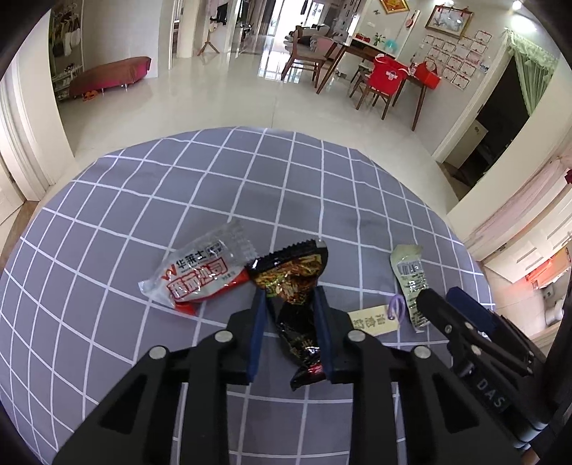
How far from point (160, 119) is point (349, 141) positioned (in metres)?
1.63

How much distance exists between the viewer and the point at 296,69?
8.913 ft

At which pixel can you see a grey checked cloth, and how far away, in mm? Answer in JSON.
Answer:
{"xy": [179, 200], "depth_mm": 160}

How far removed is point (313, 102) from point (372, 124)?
0.73 meters

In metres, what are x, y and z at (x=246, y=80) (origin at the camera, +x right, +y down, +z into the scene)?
(-0.508, -1.893, 2.100)

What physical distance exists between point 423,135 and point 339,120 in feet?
4.71

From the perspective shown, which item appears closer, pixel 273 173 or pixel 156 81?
pixel 273 173

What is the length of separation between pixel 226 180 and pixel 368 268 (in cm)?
14.1

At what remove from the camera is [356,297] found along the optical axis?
0.15 metres

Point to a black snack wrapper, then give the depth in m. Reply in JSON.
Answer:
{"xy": [296, 286], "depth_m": 0.115}

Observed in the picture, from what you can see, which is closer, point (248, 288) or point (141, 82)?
point (248, 288)

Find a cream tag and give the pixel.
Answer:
(368, 319)

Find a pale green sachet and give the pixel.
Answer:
(411, 279)

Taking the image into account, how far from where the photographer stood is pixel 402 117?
2.76 meters

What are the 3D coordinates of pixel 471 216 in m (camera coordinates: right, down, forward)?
(1.478, -0.181, 1.306)

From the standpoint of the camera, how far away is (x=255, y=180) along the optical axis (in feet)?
0.62

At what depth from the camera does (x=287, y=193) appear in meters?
0.19

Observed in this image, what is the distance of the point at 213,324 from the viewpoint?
0.12 m

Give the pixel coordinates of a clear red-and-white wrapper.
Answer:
[203,275]

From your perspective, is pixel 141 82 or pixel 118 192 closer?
pixel 118 192

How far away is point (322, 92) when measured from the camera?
2.38 meters

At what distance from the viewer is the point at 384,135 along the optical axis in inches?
82.80
